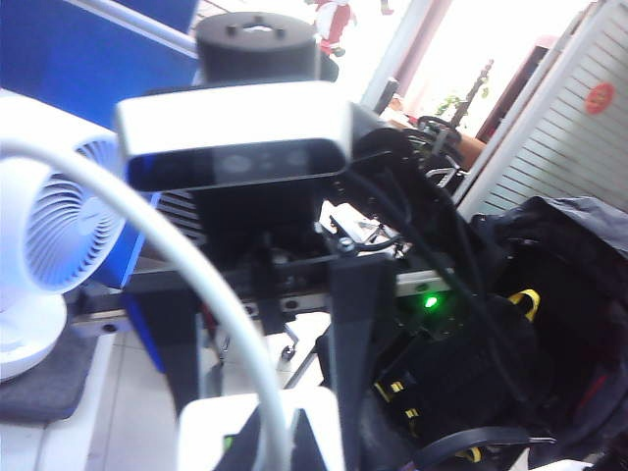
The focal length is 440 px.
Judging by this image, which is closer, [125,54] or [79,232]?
[79,232]

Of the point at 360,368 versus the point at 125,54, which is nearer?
the point at 360,368

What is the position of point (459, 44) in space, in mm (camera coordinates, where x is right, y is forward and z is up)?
(856, 2795, 1199)

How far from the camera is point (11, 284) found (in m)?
0.459

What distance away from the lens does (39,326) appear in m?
0.563

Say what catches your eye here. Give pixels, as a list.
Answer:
- white cable (167, 230)

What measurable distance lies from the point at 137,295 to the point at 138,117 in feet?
0.241

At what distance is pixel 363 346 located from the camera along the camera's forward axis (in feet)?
0.586

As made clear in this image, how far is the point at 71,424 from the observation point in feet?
1.843

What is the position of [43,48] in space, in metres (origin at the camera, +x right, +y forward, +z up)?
(-0.403, 0.645, 0.272)

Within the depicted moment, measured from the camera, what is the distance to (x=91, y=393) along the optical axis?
60.9 cm

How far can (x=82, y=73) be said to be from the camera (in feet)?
2.182

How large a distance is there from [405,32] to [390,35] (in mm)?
81

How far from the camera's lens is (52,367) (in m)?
0.573

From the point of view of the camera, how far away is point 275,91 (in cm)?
13.9

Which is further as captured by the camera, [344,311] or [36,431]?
[36,431]

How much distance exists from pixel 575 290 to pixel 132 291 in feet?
3.091

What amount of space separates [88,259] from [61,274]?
0.149 ft
